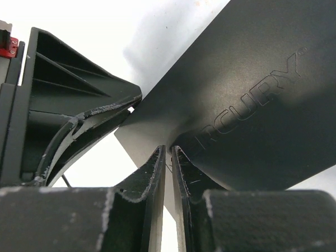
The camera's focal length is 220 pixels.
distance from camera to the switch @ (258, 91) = 11.8 cm
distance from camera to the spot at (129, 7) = 17.9 cm
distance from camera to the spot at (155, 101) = 15.7 cm
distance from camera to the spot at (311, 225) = 3.0 cm
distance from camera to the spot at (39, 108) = 11.1 cm
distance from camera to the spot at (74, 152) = 13.2 cm
